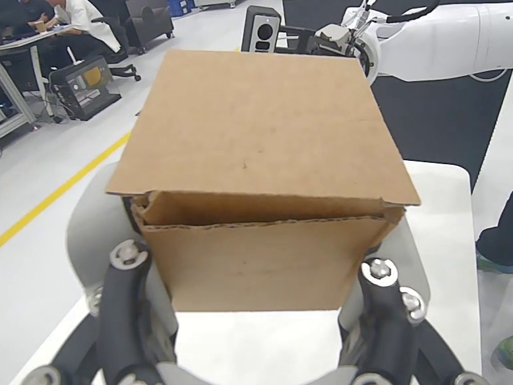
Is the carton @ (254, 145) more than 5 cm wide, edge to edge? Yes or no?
yes
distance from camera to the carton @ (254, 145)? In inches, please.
3.7
